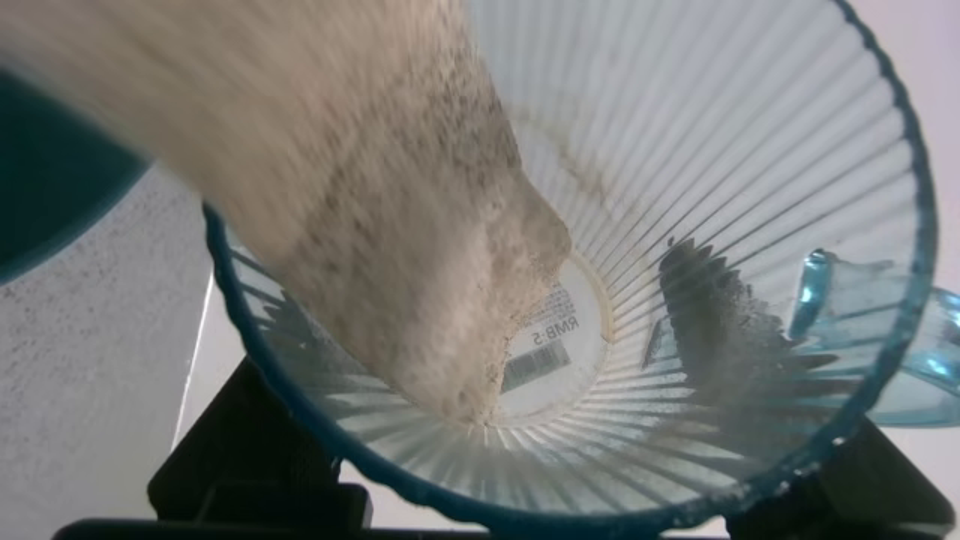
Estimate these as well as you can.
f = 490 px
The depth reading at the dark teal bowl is 4 in.
